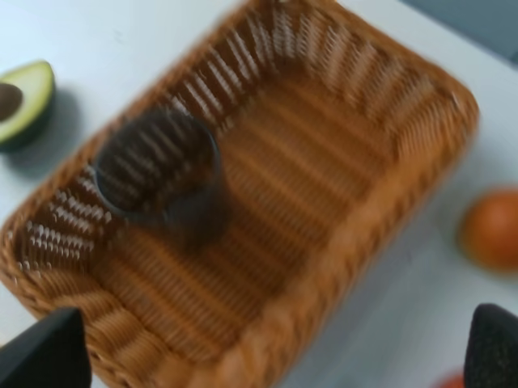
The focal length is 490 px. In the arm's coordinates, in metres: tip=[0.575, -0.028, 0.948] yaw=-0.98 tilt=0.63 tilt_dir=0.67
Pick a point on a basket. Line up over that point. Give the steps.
Basket: at (380, 203)
Spot straight below the gripper: (283, 316)
Gap right in the image ~ 0.064 m
Gap up in the image ~ 0.070 m
Image right, in the arm's axes = (cos(yaw), sin(yaw)) = (cos(-0.98), sin(-0.98)) = (0.557, -0.830)
Image up, in the arm's axes = (-sin(yaw), cos(yaw)) = (0.830, 0.557)
Move = gap right * image right + gap up * image up = 0.064 * (0.557, -0.830) + 0.070 * (0.830, 0.557) = (0.094, -0.014) m
New position = tip + move = (0.575, -0.028) + (0.094, -0.014) = (0.669, -0.042) m
Length of the move = sqrt(0.094**2 + (-0.014)**2) = 0.095 m
Lined up already (within 0.02 m)? 0.095 >= 0.02, so no
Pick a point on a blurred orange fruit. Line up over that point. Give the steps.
Blurred orange fruit: at (493, 229)
Spot straight below the gripper: (283, 316)
Gap right in the image ~ 0.138 m
Gap up in the image ~ 0.055 m
Image right, in the arm's axes = (cos(yaw), sin(yaw)) = (cos(-0.98), sin(-0.98)) = (0.557, -0.830)
Image up, in the arm's axes = (-sin(yaw), cos(yaw)) = (0.830, 0.557)
Move = gap right * image right + gap up * image up = 0.138 * (0.557, -0.830) + 0.055 * (0.830, 0.557) = (0.123, -0.084) m
New position = tip + move = (0.575, -0.028) + (0.123, -0.084) = (0.698, -0.112) m
Length of the move = sqrt(0.123**2 + (-0.084)**2) = 0.149 m
Lined up already (within 0.02 m)? 0.149 >= 0.02, so no
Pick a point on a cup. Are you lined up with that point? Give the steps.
Cup: at (158, 166)
Spot straight below the gripper: (283, 316)
Gap right in the image ~ -0.092 m
Gap up in the image ~ 0.110 m
Image right, in the arm's axes = (cos(yaw), sin(yaw)) = (cos(-0.98), sin(-0.98)) = (0.557, -0.830)
Image up, in the arm's axes = (-sin(yaw), cos(yaw)) = (0.830, 0.557)
Move = gap right * image right + gap up * image up = -0.092 * (0.557, -0.830) + 0.110 * (0.830, 0.557) = (0.040, 0.138) m
New position = tip + move = (0.575, -0.028) + (0.040, 0.138) = (0.615, 0.110) m
Length of the move = sqrt(0.040**2 + 0.138**2) = 0.144 m
Lined up (within 0.02 m)? 0.144 >= 0.02, so no
